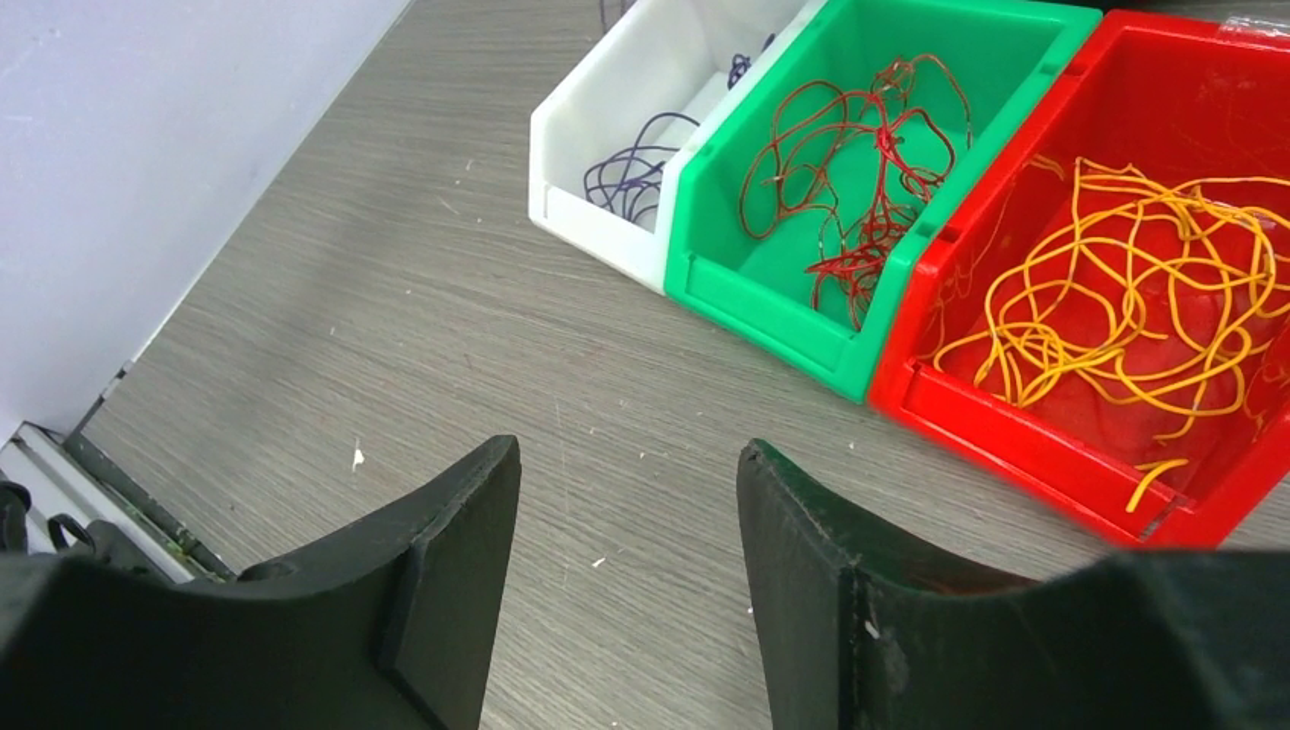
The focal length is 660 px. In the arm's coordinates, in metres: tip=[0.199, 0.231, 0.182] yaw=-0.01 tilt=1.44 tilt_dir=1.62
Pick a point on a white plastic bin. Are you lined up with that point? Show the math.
White plastic bin: pixel (656, 67)
Where the gripper would land if it went straight down: (784, 605)
Gap right in the picture ≈ -0.031 m
Gap up in the picture ≈ 0.321 m
Picture right, in the arm's axes = (cos(yaw), sin(yaw)) = (cos(-0.01), sin(-0.01)) = (1.000, -0.010)
Picture up, in the arm's axes = (-sin(yaw), cos(yaw)) = (0.010, 1.000)
Move = gap right × picture right + gap up × picture up = -0.031 × (1.000, -0.010) + 0.321 × (0.010, 1.000) = (-0.028, 0.321) m
Target = tip + move = (0.199, 0.231) + (-0.028, 0.321) = (0.171, 0.552) m
Length of the move = √((-0.028)² + 0.321²) = 0.322 m
Lined up (within 0.02 m)? 0.322 ≥ 0.02, so no
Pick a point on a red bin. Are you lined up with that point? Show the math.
Red bin: pixel (1167, 102)
Where the gripper would land if it went straight down: (784, 605)
Gap right in the picture ≈ 0.189 m
Gap up in the picture ≈ 0.169 m
Picture right, in the arm's axes = (cos(yaw), sin(yaw)) = (cos(-0.01), sin(-0.01)) = (1.000, -0.010)
Picture up, in the arm's axes = (-sin(yaw), cos(yaw)) = (0.010, 1.000)
Move = gap right × picture right + gap up × picture up = 0.189 × (1.000, -0.010) + 0.169 × (0.010, 1.000) = (0.191, 0.167) m
Target = tip + move = (0.199, 0.231) + (0.191, 0.167) = (0.390, 0.398) m
Length of the move = √(0.191² + 0.167²) = 0.254 m
Lined up (within 0.02 m)? 0.254 ≥ 0.02, so no
